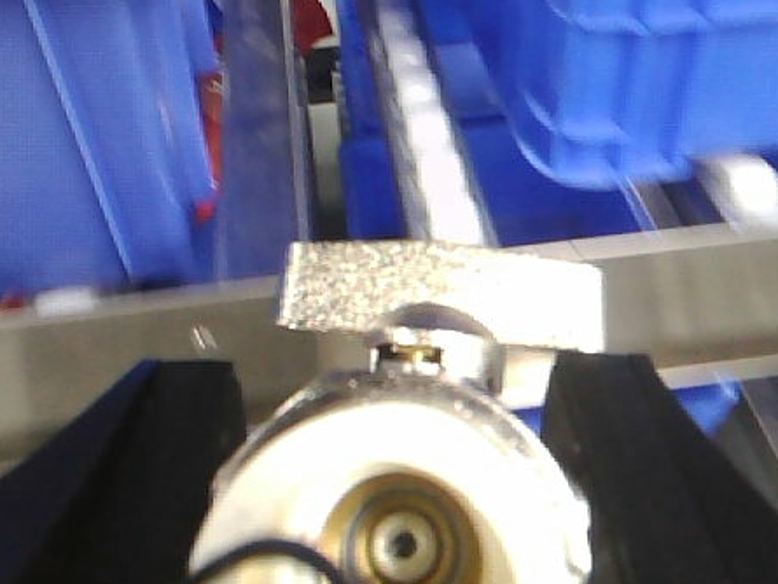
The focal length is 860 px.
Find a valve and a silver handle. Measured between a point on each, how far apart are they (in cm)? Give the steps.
Valve: pixel (364, 467), depth: about 9.8 cm
Silver handle: pixel (443, 292), depth: about 18.5 cm
Gap in the image plane: about 1.7 cm
Depth gap = 18.5 - 9.8 = 8.7 cm
Distance = sqrt(gap in the image plane^2 + depth gap^2) = sqrt(1.7^2 + 8.7^2) = 8.9 cm
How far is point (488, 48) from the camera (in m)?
0.503
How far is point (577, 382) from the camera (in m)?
0.105
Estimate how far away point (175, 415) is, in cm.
10.3
